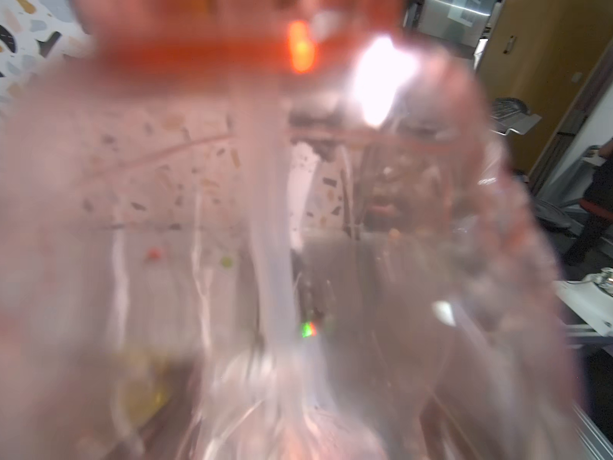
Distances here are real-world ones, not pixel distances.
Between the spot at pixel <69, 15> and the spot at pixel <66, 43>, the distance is 49 millimeters.
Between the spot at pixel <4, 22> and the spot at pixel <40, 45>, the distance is 55 millimeters.
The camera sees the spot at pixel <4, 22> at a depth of 517 millimeters.
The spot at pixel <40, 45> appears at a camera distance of 540 millimeters.
